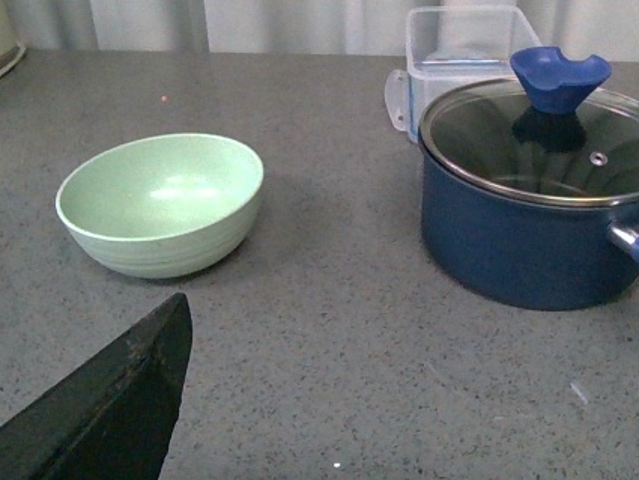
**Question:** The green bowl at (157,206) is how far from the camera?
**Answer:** 449 mm

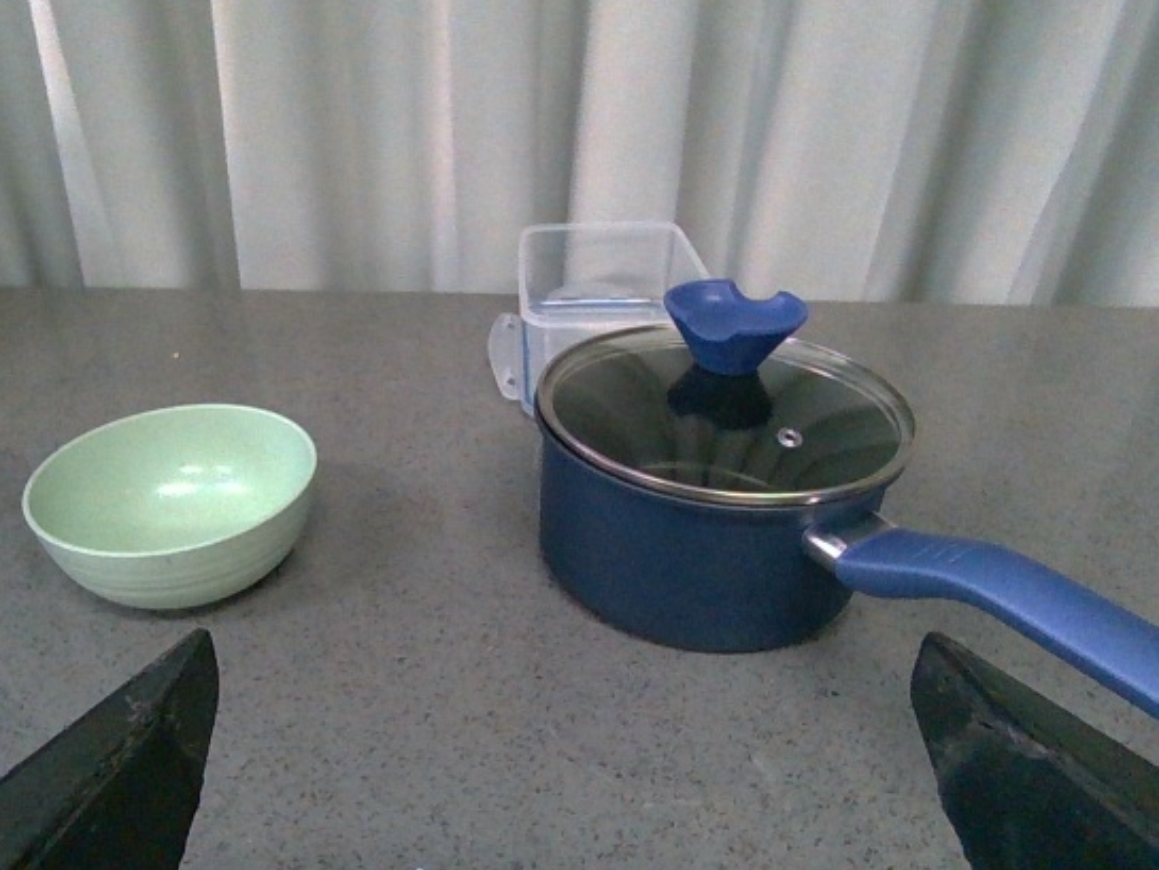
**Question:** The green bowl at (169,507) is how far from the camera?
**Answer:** 449 mm

